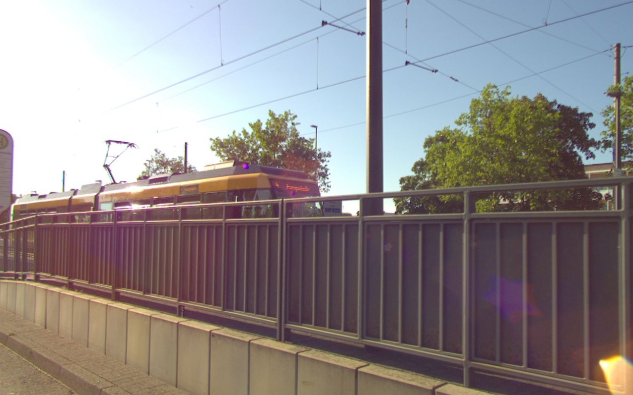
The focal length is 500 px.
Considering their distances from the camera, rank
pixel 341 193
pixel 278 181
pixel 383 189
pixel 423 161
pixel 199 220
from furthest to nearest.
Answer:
1. pixel 423 161
2. pixel 278 181
3. pixel 199 220
4. pixel 341 193
5. pixel 383 189

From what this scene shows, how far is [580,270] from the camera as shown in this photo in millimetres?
2006

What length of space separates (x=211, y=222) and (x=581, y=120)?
37838 mm

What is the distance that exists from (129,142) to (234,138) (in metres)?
23.1

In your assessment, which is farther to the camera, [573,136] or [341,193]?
[573,136]

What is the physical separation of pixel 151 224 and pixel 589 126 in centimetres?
3808

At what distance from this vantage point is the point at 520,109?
26984mm

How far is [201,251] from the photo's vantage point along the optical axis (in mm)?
4164

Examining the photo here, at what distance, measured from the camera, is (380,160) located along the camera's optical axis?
305 centimetres

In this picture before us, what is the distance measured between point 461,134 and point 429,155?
342 centimetres

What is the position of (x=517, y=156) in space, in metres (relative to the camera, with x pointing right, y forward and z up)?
(12.31, 29.78, 2.40)

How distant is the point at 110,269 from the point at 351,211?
3.47 metres

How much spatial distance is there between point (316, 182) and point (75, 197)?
15815mm

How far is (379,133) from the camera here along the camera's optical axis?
314 centimetres

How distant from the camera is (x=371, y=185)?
10.1ft

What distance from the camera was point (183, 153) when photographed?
58310 millimetres

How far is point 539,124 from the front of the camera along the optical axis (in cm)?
2704

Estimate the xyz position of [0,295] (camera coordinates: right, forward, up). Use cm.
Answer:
(-507, 818, -153)

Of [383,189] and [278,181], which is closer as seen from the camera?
[383,189]

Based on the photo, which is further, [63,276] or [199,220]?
[63,276]

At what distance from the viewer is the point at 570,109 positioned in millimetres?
36279

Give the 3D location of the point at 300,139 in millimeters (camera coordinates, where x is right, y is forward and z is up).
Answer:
(-1439, 46282, 5281)

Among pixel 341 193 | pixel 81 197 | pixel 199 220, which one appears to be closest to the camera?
pixel 341 193
